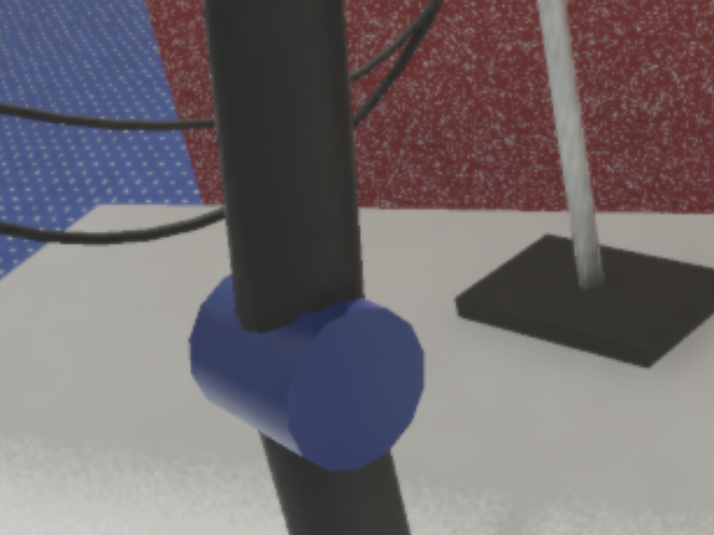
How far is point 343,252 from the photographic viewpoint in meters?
0.417

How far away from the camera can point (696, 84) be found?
913mm

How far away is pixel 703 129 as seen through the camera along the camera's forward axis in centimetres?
92.5

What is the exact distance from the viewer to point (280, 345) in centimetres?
41.3

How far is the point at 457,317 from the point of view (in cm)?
75.9

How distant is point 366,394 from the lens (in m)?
0.424

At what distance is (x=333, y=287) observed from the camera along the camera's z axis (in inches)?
16.43

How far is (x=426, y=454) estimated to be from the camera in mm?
646

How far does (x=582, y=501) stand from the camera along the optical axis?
1.935 ft
